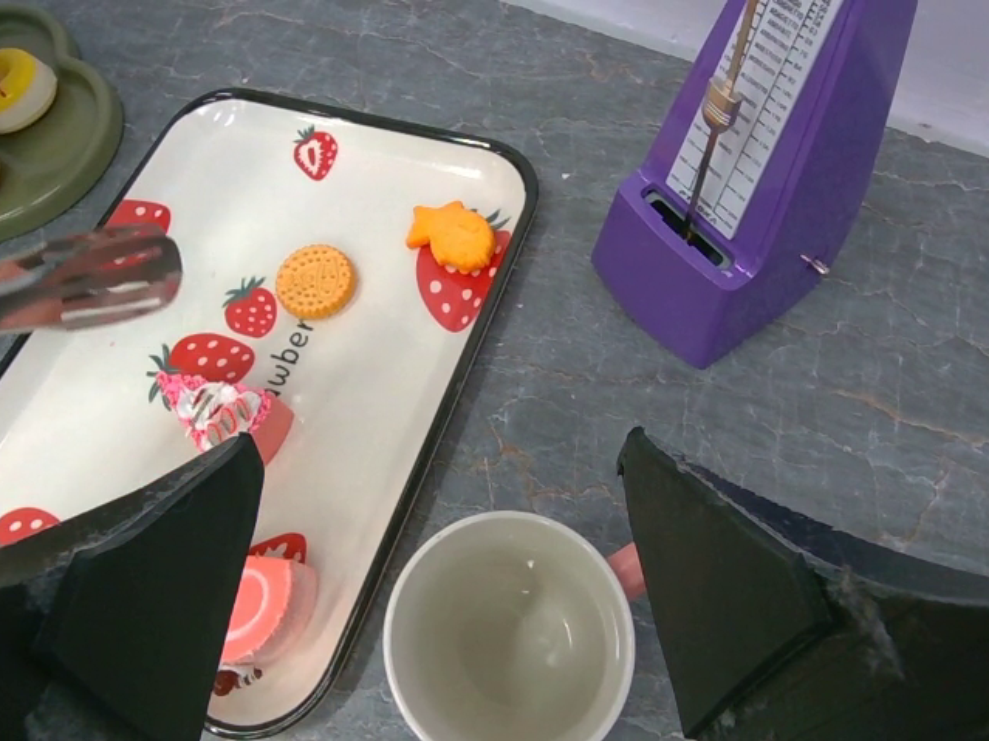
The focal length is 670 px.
Operator: If the robot turned its wrist camera as little as possible so that the round cookie at (314, 280) ended up dead centre, would it turn left or right?
A. right
B. left
Robot: B
Operator: If I poke the round cookie at (314, 280) on its right side, will it slide toward the centre of the photo?
A. no
B. yes
Robot: A
